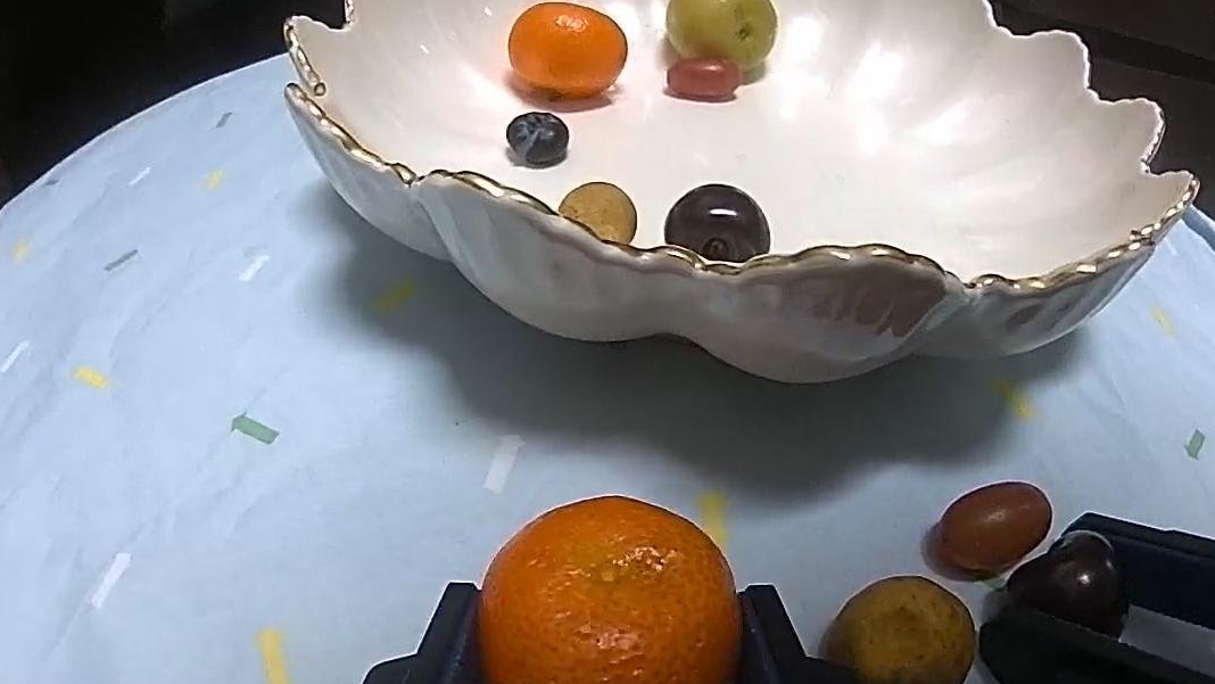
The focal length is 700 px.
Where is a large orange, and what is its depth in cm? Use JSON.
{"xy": [608, 608], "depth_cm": 9.9}
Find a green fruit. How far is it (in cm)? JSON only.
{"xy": [721, 13], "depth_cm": 24.9}
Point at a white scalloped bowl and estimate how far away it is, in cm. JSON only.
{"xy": [949, 192], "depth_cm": 22.4}
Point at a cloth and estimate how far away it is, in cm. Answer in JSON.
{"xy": [261, 423], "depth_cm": 15.9}
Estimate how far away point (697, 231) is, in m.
0.174
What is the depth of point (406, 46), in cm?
21.9
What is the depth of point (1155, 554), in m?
0.110
